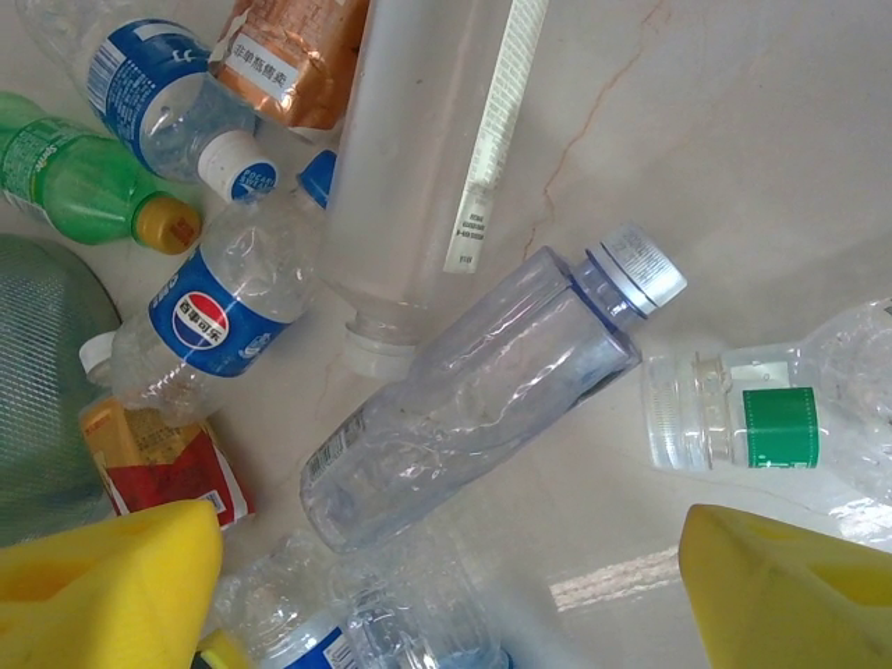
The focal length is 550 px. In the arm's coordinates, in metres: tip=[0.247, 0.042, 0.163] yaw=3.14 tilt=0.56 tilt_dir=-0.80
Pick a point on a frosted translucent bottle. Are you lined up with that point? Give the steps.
Frosted translucent bottle: at (544, 342)
Where the gripper would land: (572, 408)
Gap right in the image ≈ -0.008 m
Gap up in the image ≈ 0.024 m
Image right, in the arm's axes = (cos(yaw), sin(yaw)) = (cos(3.14), sin(3.14)) = (-1.000, 0.002)
Image up, in the arm's axes = (-sin(yaw), cos(yaw)) = (-0.002, -1.000)
Move = gap right × image right + gap up × image up = -0.008 × (-1.000, 0.002) + 0.024 × (-0.002, -1.000) = (0.008, -0.024) m
Target = tip + move = (0.247, 0.042) + (0.008, -0.024) = (0.255, 0.018) m
Distance to move = √(0.008² + (-0.024)²) = 0.025 m
Lined up (within 0.02 m)? 0.025 ≥ 0.02, so no
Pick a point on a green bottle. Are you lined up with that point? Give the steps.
Green bottle: at (73, 177)
Where the gripper would land: (572, 408)
Gap right in the image ≈ -0.259 m
Gap up in the image ≈ 0.101 m
Image right, in the arm's axes = (cos(yaw), sin(yaw)) = (cos(3.14), sin(3.14)) = (-1.000, 0.002)
Image up, in the arm's axes = (-sin(yaw), cos(yaw)) = (-0.002, -1.000)
Move = gap right × image right + gap up × image up = -0.259 × (-1.000, 0.002) + 0.101 × (-0.002, -1.000) = (0.259, -0.102) m
Target = tip + move = (0.247, 0.042) + (0.259, -0.102) = (0.506, -0.060) m
Distance to move = √(0.259² + (-0.102)²) = 0.278 m
Lined up (within 0.02 m)? 0.278 ≥ 0.02, so no
